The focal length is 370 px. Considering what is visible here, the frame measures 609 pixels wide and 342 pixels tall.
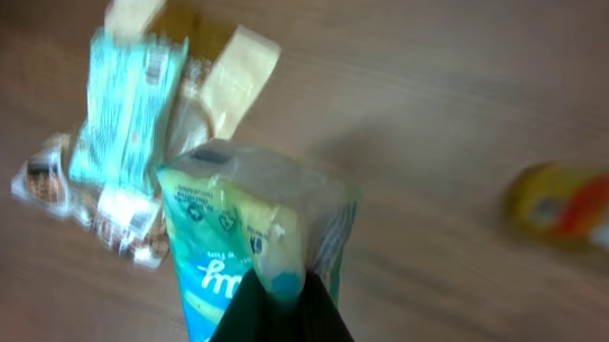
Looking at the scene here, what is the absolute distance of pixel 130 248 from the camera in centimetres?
33.4

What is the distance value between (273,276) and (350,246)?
245 millimetres

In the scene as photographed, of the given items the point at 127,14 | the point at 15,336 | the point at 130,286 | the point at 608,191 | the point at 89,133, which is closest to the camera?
the point at 608,191

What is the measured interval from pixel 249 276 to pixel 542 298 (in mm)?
302

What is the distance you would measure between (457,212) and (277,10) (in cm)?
23.0

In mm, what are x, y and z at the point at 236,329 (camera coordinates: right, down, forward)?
(-12, 28, 64)

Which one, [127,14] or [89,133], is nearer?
[89,133]

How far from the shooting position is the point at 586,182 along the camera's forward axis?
218mm

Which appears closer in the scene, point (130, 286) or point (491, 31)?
point (491, 31)

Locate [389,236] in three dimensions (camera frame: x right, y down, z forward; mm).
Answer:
(72, 55, 313)

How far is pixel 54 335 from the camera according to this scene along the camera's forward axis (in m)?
0.372

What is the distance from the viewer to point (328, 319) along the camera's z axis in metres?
0.068

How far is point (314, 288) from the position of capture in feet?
0.266

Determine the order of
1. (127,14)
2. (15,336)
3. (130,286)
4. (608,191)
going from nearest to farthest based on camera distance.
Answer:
(608,191) < (127,14) < (130,286) < (15,336)

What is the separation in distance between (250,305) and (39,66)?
0.404 m

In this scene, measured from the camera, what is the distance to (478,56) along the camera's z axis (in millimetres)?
293

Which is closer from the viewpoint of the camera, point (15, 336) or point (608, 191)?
point (608, 191)

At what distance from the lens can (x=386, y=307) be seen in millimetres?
317

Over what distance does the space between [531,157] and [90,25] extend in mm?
414

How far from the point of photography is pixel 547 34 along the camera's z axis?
28.4 cm

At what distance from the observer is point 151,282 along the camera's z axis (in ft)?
1.148

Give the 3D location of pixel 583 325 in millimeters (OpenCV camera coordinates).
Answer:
(219, 121, 295)

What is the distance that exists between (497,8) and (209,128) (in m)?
0.256
